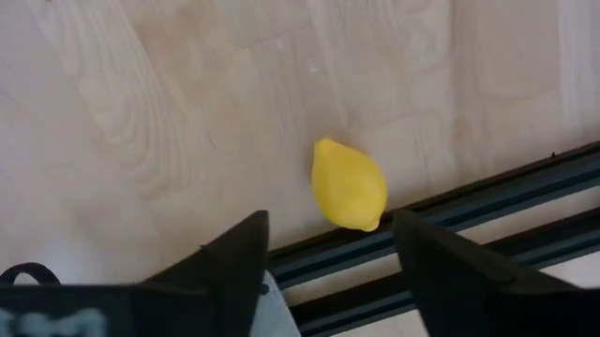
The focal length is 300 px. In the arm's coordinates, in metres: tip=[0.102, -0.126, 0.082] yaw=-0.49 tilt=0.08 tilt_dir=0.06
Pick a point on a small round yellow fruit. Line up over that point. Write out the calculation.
Small round yellow fruit: pixel (349, 183)
Where the gripper would land: (311, 163)
Offset right in the picture ≈ 0.020 m
Offset up in the picture ≈ -0.008 m
Picture right, in the arm's axes = (cos(yaw), sin(yaw)) = (cos(-0.49), sin(-0.49)) = (0.882, -0.471)
Picture up, in the arm's axes = (-sin(yaw), cos(yaw)) = (0.471, 0.882)
Move = offset right · picture right + offset up · picture up = 0.020 · (0.882, -0.471) + (-0.008) · (0.471, 0.882) = (0.014, -0.016) m
Target = tip + move = (0.102, -0.126) + (0.014, -0.016) = (0.116, -0.142) m
Length of the move = √(0.014² + (-0.016)²) = 0.021 m
Lined up already (within 0.02 m)? 0.021 ≥ 0.02, so no
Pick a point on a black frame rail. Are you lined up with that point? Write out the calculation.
Black frame rail: pixel (450, 220)
Where the gripper would land: (311, 163)
Offset right in the picture ≈ 0.093 m
Offset up in the picture ≈ -0.042 m
Picture right, in the arm's axes = (cos(yaw), sin(yaw)) = (cos(-0.49), sin(-0.49)) = (0.882, -0.471)
Picture up, in the arm's axes = (-sin(yaw), cos(yaw)) = (0.471, 0.882)
Move = offset right · picture right + offset up · picture up = 0.093 · (0.882, -0.471) + (-0.042) · (0.471, 0.882) = (0.062, -0.081) m
Target = tip + move = (0.102, -0.126) + (0.062, -0.081) = (0.164, -0.207) m
Length of the move = √(0.062² + (-0.081)²) = 0.102 m
Lined up (within 0.02 m)? 0.102 ≥ 0.02, so no
